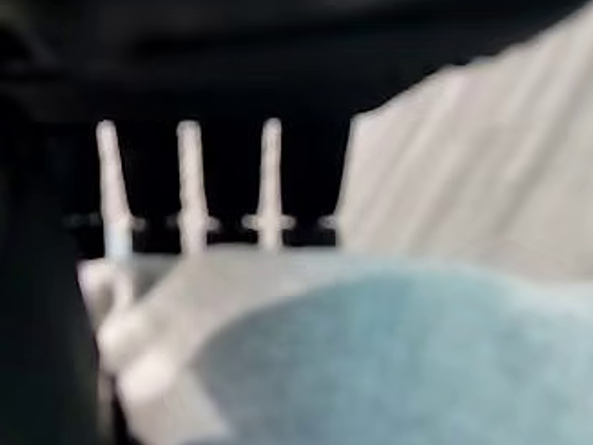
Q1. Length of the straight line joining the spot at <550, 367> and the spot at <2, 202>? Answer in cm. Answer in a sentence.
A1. The Euclidean distance from the spot at <550, 367> to the spot at <2, 202> measures 12.3 cm.

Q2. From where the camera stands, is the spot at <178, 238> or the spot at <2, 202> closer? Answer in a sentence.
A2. Out of the spot at <178, 238> and the spot at <2, 202>, closest to the camera is the spot at <2, 202>.

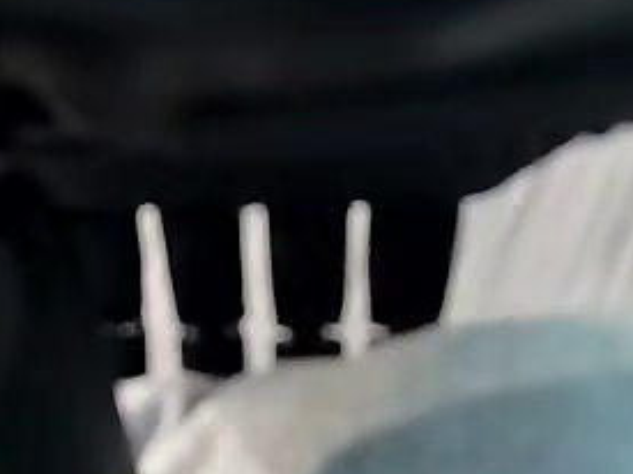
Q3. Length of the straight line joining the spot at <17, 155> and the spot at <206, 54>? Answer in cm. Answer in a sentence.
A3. The Euclidean distance from the spot at <17, 155> to the spot at <206, 54> measures 2.3 cm.

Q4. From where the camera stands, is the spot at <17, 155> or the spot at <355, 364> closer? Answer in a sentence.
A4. Out of the spot at <17, 155> and the spot at <355, 364>, closest to the camera is the spot at <17, 155>.

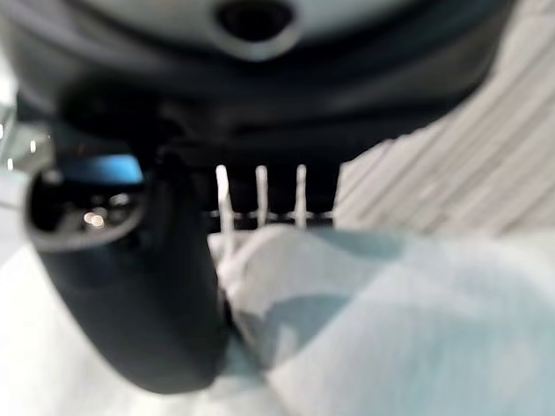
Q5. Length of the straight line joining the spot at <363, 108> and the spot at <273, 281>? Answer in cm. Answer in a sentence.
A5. The Euclidean distance from the spot at <363, 108> to the spot at <273, 281> measures 8.2 cm.

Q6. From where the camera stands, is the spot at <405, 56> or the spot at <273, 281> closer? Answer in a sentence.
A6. Out of the spot at <405, 56> and the spot at <273, 281>, closest to the camera is the spot at <405, 56>.

